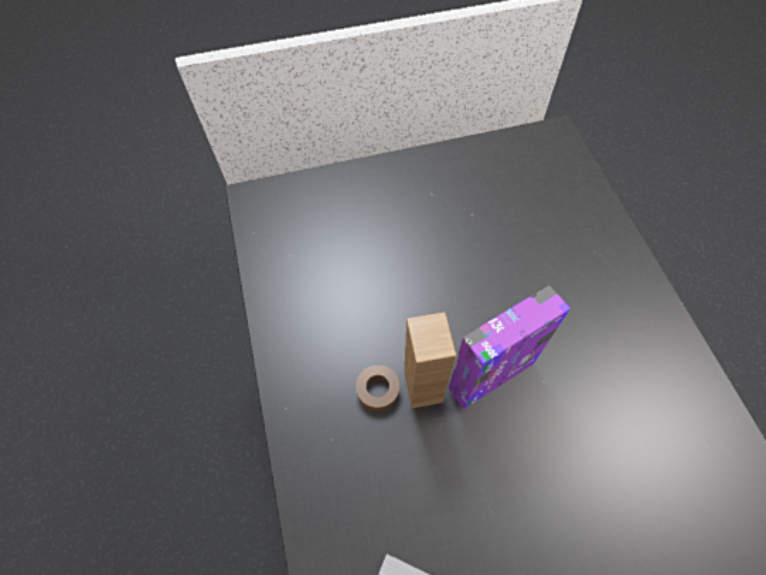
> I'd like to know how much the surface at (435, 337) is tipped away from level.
About 0°
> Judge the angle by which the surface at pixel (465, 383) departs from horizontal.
About 90°
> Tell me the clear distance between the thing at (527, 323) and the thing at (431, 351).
About 1.2 centimetres
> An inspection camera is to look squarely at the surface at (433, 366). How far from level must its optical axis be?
About 1°
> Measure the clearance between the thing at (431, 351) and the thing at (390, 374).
About 1.1 centimetres
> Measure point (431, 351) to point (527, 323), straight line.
About 11.2 centimetres
